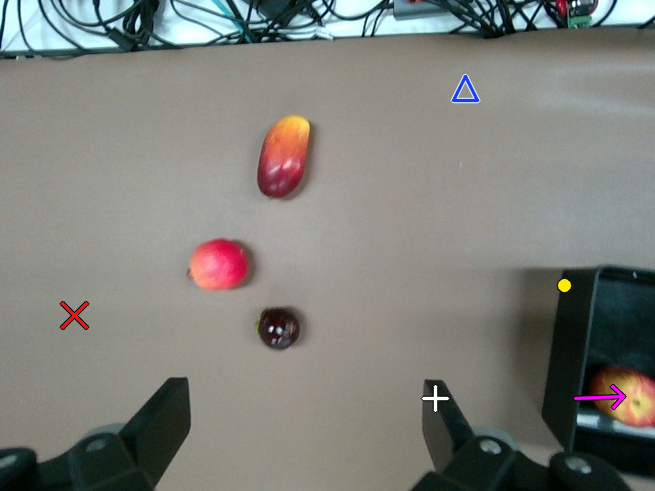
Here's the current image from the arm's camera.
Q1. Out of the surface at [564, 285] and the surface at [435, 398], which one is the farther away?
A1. the surface at [564, 285]

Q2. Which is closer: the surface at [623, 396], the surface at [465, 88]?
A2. the surface at [623, 396]

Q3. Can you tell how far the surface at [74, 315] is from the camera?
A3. 25.2 inches

